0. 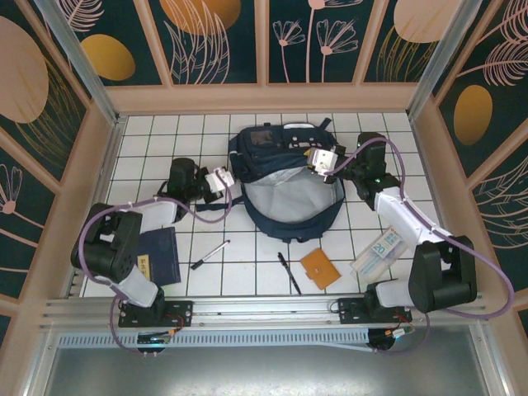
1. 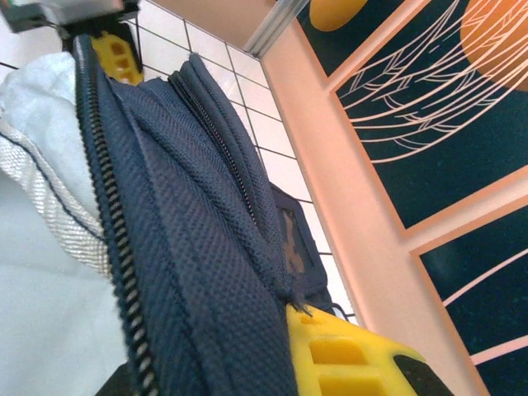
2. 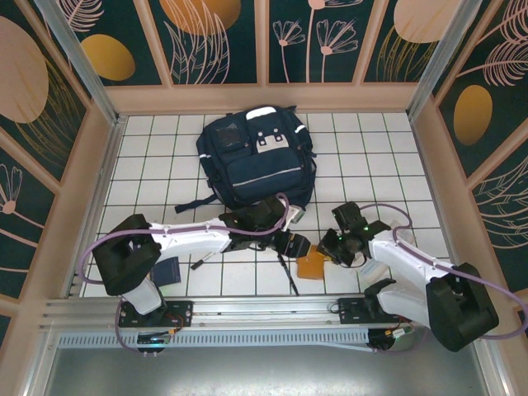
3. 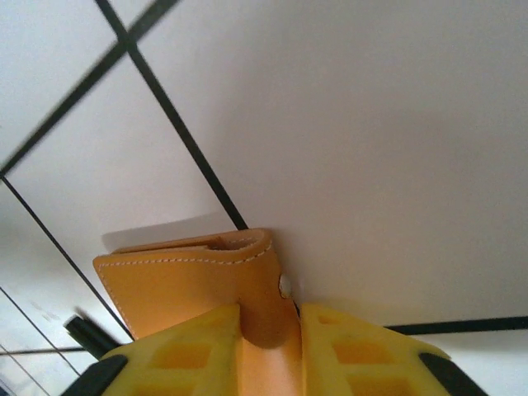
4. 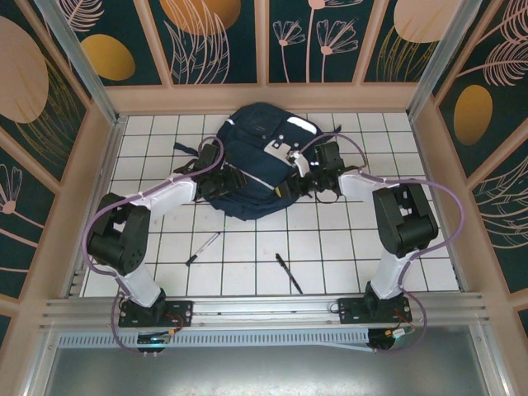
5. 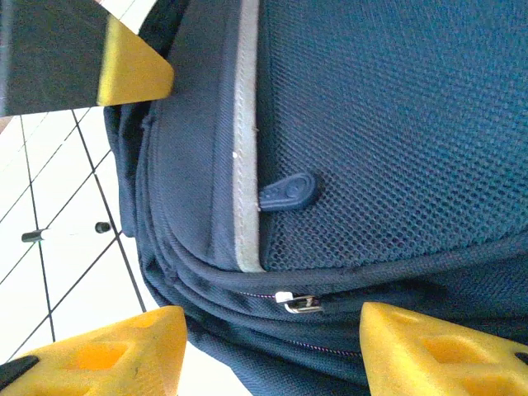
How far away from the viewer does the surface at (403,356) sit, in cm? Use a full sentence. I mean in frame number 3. From where the picture was taken, the surface at (403,356) is about 6.2cm away.
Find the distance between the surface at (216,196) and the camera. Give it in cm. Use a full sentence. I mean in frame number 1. From where the picture was taken, the surface at (216,196) is about 8.4cm away.
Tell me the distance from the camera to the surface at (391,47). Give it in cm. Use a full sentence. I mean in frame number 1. Relative to the camera, the surface at (391,47) sits at a depth of 56.1cm.
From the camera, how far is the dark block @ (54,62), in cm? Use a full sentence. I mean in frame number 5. The depth at the dark block @ (54,62) is 12.0cm.
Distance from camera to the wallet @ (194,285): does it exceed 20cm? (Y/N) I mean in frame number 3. N
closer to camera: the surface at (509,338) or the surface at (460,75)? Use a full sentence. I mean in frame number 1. Looking at the surface at (509,338) and the surface at (460,75), what sits nearer the lens is the surface at (509,338).
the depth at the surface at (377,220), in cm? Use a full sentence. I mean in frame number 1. In camera coordinates, the surface at (377,220) has a depth of 53.3cm.
